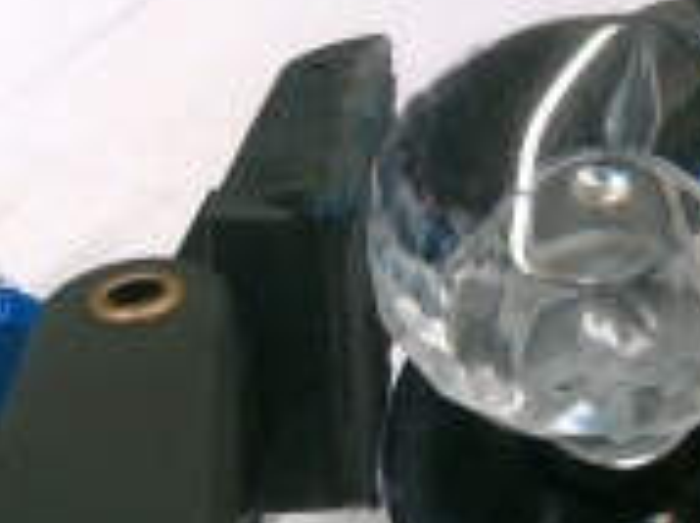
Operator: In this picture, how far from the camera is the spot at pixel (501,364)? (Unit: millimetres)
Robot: Approximately 85 mm.
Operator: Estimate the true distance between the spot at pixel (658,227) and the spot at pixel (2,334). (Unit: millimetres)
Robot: Around 217 mm.
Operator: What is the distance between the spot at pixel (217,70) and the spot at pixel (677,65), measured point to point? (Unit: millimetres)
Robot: Straight line: 310 mm.
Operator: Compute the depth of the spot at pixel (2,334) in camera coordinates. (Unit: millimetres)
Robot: Roughly 273 mm from the viewpoint.
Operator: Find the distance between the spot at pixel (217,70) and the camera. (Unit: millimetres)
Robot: It's about 389 mm away.
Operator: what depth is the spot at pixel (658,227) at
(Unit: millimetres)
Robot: 86 mm from the camera.
